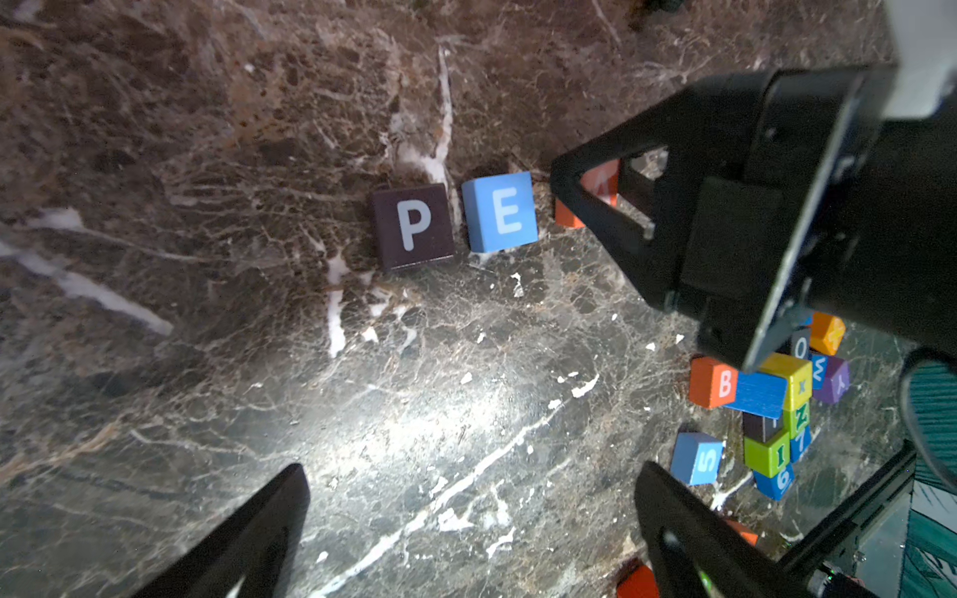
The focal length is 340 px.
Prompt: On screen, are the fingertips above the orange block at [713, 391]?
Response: No.

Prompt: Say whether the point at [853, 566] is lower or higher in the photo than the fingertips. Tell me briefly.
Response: In the photo, the point at [853, 566] appears lower than the fingertips.

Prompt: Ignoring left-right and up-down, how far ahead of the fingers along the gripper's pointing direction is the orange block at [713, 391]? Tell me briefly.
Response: Approx. 0.115 metres.

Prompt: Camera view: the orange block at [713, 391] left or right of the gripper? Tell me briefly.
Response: Right, judging by the image.

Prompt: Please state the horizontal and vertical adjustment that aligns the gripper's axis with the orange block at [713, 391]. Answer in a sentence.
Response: It's 0.167 metres right and 0.075 metres down.

